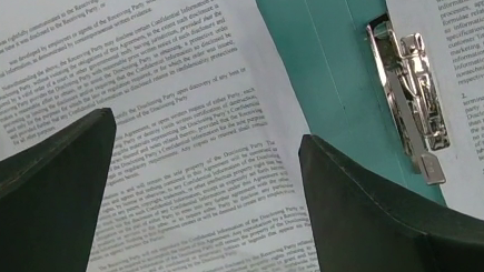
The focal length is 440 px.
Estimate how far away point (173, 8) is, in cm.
24.6
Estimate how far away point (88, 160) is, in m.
0.138
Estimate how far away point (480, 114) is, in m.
0.242
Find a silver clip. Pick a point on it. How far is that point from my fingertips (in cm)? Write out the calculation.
Where the fingertips would meet: at (199, 145), depth ~ 14.9 cm
Silver clip: at (401, 58), depth ~ 23.8 cm
Forward = object depth - fingertip depth = 23.8 - 14.9 = 8.9 cm
Right of the fingertips ~ 10.7 cm
Down from the fingertips ~ -3.7 cm
Total distance = sqrt(forward**2 + right**2 + down**2) = sqrt(8.9**2 + 10.7**2 + (-3.7)**2) = 14.4 cm
